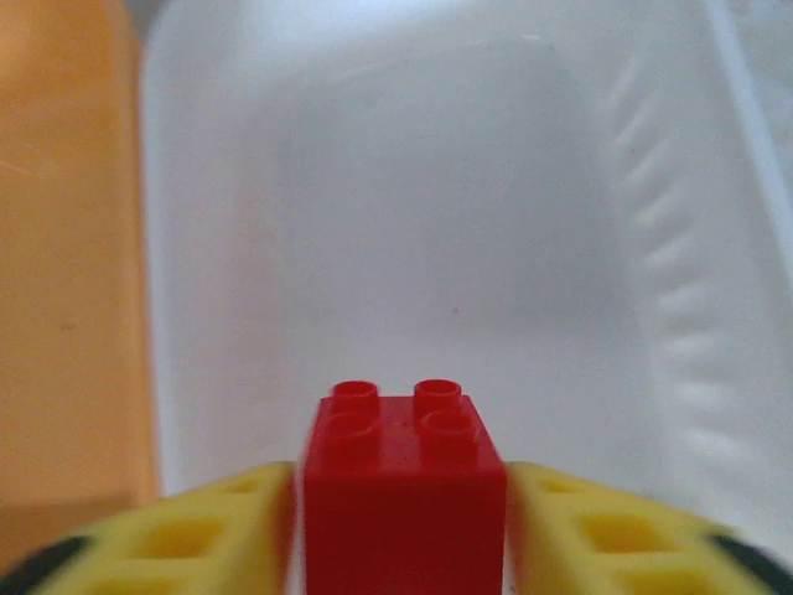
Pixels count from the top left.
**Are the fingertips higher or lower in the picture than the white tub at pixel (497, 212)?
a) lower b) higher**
a)

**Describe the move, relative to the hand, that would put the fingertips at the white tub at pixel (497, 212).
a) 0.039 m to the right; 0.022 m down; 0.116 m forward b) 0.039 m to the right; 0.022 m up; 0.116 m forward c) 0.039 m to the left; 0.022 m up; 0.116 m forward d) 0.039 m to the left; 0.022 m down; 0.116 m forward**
b)

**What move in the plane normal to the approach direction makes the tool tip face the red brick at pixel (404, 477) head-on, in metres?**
0.001 m to the right; 0.015 m up

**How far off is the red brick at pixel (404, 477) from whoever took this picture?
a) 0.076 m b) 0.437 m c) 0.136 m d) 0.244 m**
a)

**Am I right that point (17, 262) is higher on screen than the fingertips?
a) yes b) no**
a)

